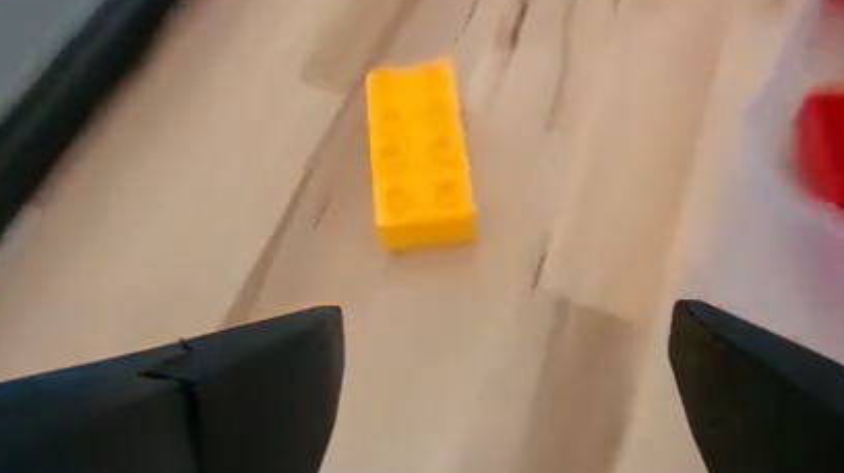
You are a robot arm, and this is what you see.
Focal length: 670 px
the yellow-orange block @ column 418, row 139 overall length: 7 centimeters.
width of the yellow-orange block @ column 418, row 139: 3 centimeters.
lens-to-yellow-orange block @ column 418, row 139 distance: 23 centimeters.
